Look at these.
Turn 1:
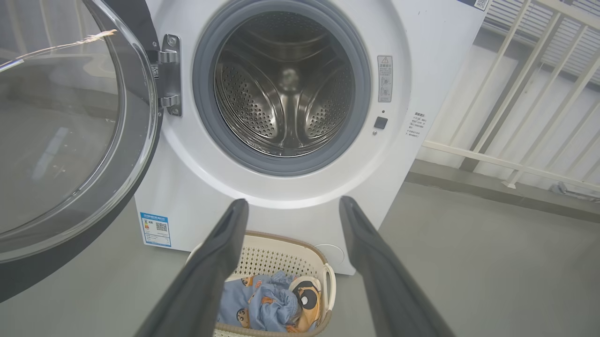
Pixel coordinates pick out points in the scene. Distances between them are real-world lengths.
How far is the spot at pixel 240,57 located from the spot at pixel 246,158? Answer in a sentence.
They're about 0.195 meters apart.
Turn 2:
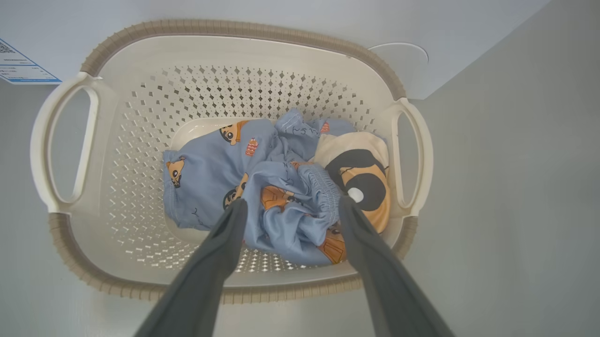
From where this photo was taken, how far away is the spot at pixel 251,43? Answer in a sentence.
I'd say 0.209 meters.
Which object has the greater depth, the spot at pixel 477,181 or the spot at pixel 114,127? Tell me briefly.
The spot at pixel 477,181.
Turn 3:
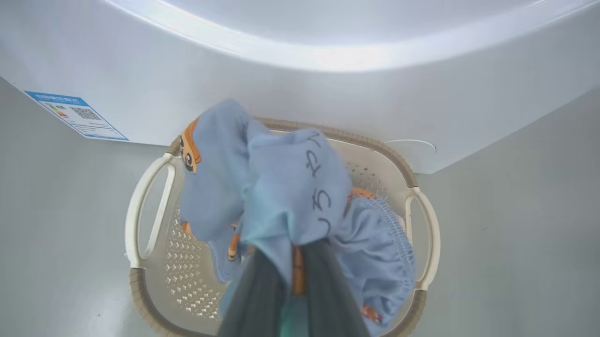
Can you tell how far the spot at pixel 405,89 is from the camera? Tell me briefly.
Around 0.202 meters.
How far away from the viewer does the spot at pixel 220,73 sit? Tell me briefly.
About 0.195 meters.
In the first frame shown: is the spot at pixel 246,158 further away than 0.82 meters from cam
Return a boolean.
False
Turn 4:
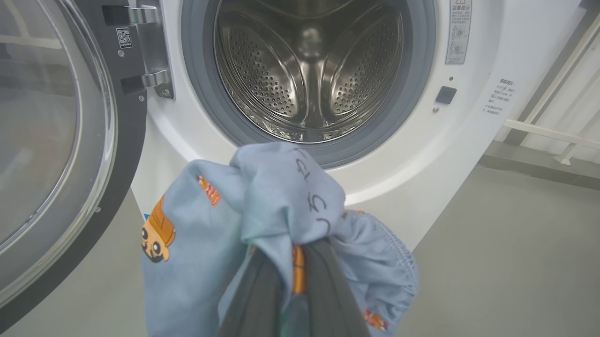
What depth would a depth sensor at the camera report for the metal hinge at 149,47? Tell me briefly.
Maybe 0.276 meters.
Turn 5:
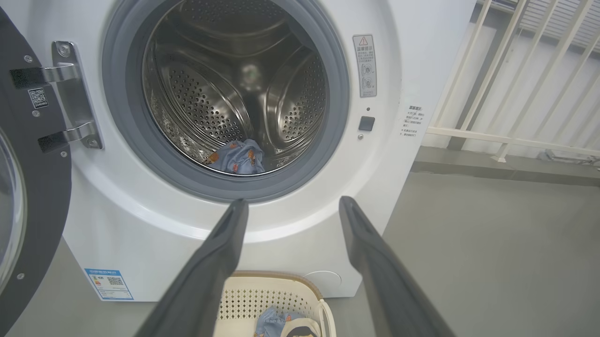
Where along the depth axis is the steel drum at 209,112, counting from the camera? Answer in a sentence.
The camera is 0.619 meters from the steel drum at 209,112.
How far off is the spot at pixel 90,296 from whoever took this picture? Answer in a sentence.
The camera is 0.472 meters from the spot at pixel 90,296.
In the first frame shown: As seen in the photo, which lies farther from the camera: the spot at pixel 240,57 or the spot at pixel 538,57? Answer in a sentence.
The spot at pixel 538,57 is farther.
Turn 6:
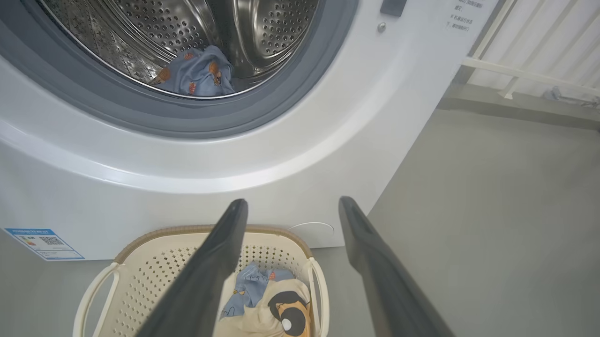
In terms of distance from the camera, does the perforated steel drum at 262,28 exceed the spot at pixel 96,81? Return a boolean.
True
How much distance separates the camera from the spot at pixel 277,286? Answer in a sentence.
The spot at pixel 277,286 sits about 0.319 meters away.
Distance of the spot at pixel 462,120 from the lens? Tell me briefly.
About 1.106 meters.
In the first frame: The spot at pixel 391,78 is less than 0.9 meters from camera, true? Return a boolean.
True
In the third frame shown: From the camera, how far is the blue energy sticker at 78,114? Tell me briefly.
0.268 meters.
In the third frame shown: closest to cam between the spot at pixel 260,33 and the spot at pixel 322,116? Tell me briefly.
Going with the spot at pixel 260,33.
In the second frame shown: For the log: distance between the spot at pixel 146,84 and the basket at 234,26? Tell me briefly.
Best guess: 0.102 meters.
